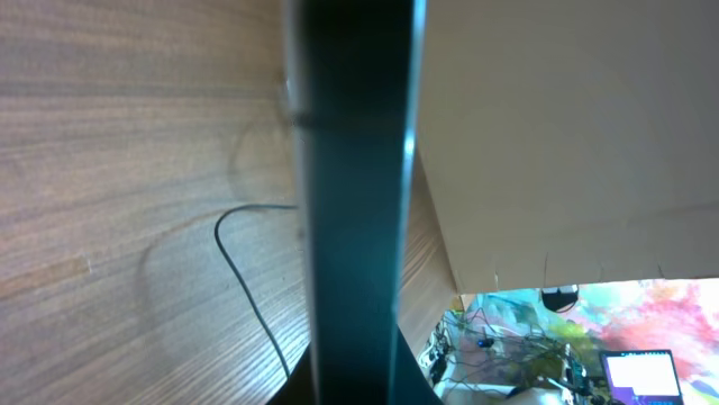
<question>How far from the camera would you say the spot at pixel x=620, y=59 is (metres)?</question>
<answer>0.676 m</answer>
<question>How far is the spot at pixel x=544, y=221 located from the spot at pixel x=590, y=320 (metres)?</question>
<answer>1.723 m</answer>
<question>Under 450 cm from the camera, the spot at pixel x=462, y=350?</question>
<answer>yep</answer>
